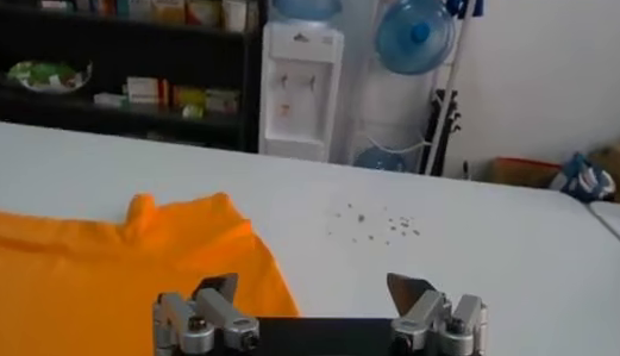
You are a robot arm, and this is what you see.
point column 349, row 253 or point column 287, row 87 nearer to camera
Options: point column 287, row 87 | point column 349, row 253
point column 349, row 253

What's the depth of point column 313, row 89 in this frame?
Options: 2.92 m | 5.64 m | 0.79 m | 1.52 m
1.52 m

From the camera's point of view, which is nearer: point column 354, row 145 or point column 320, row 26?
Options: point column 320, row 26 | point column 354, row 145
point column 320, row 26

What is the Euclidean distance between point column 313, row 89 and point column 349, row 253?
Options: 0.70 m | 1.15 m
1.15 m

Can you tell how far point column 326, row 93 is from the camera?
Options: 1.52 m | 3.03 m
1.52 m

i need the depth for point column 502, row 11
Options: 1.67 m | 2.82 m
1.67 m

